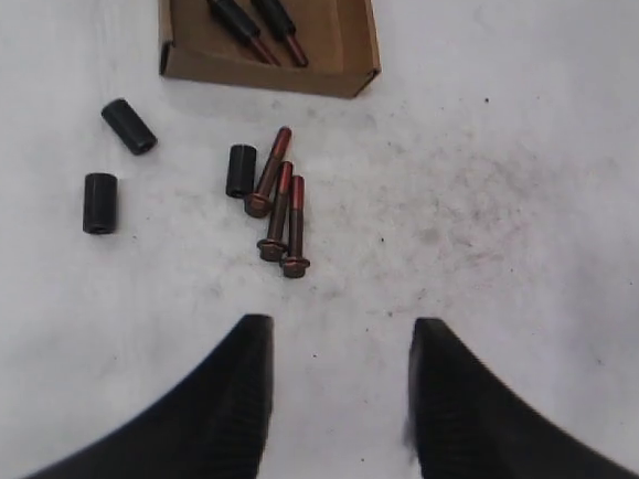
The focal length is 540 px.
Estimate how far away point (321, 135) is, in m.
0.409
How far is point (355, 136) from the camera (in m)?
0.420
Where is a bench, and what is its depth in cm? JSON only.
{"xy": [513, 189], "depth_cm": 46.5}
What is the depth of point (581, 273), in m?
0.461
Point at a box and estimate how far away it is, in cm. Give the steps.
Location: (261, 76)
Opposite edges: (159, 33), (375, 33)
Span in the image = 375 - 159 = 216 px
Physical span ~ 15.6 cm
Depth = focal length * physical span / span in the image = 540 * 15.6 / 216 = 39.0 cm
